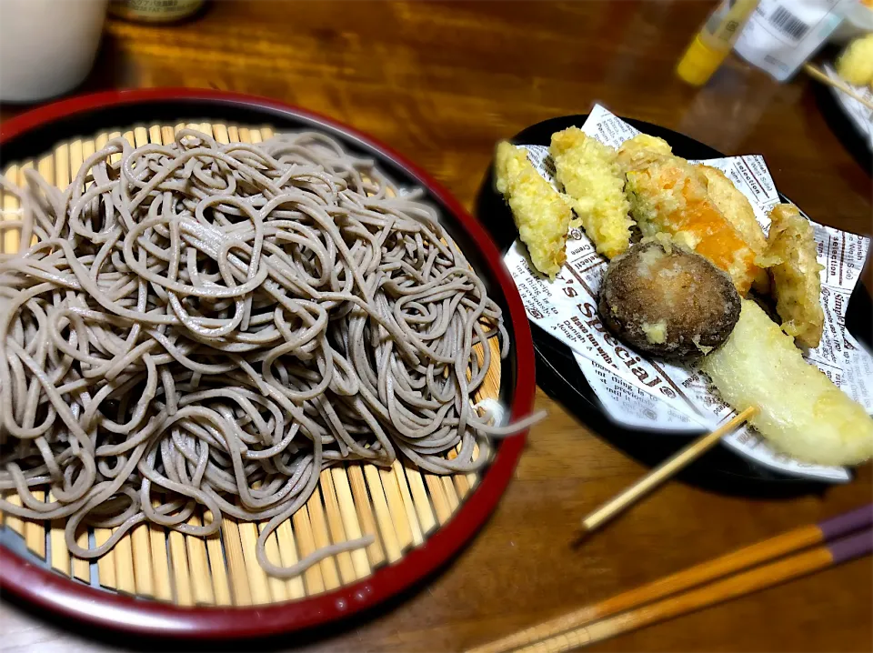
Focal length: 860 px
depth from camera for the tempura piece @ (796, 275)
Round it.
About 39 centimetres.

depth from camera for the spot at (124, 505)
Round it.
About 27 centimetres.

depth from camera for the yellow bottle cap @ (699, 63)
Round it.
About 52 centimetres.

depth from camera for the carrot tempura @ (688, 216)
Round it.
About 40 centimetres.

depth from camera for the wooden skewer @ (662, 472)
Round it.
About 33 centimetres.

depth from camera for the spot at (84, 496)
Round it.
About 26 centimetres.

